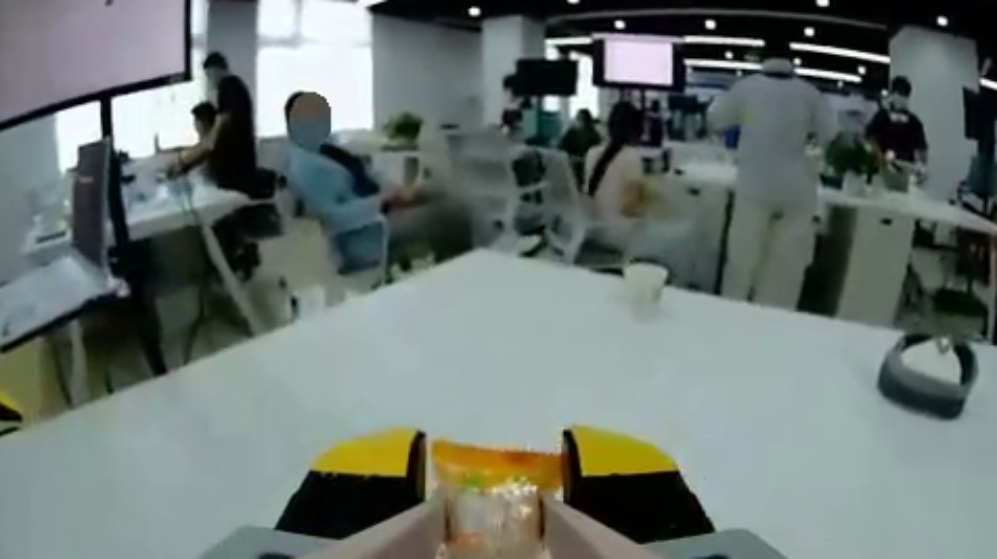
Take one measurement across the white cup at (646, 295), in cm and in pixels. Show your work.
Physical size ≈ 9.1 cm
Endpoints: (646, 262), (646, 315)
Size in the image = 315 - 262 = 53 px
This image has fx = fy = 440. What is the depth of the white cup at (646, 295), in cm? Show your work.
Depth = focal length * physical size / size in the image = 440 * 9.1 / 53 = 75.5 cm
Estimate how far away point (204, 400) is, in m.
0.458
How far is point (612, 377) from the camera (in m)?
0.558
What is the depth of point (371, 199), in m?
1.796
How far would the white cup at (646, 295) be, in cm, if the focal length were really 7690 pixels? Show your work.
Depth = focal length * physical size / size in the image = 7690 * 9.1 / 53 = 1320.4 cm
